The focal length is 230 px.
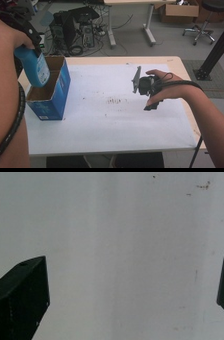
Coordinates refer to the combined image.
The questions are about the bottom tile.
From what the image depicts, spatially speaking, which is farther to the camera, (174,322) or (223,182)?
(174,322)

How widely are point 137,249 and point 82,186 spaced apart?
0.085 meters

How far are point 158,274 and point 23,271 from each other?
18.6 centimetres

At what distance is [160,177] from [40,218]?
12.8 centimetres

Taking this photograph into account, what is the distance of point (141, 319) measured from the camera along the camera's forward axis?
10.17 inches

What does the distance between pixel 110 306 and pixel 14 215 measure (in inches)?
5.45

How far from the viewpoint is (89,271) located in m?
0.242

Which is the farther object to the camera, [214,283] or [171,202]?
[214,283]

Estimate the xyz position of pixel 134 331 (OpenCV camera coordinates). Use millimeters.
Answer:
(26, 86, 261)

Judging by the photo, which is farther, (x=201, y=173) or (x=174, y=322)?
(x=174, y=322)

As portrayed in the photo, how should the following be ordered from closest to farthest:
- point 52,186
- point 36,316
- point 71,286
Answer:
point 36,316 < point 52,186 < point 71,286

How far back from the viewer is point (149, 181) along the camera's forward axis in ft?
0.750

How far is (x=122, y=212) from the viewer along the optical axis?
232 mm

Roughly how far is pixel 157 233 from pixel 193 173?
70 mm

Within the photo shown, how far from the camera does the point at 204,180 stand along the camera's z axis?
9.17 inches

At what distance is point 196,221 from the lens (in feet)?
0.791

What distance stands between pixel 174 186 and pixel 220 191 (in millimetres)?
50

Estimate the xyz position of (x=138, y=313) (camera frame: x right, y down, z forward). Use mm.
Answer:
(30, 65, 256)

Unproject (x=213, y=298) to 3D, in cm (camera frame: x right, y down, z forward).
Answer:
(11.7, 5.0, 26.1)

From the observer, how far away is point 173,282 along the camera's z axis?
253mm

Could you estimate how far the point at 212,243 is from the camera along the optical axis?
0.248 meters

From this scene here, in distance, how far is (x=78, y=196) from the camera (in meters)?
0.226

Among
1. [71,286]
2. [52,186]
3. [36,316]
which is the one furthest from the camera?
[71,286]
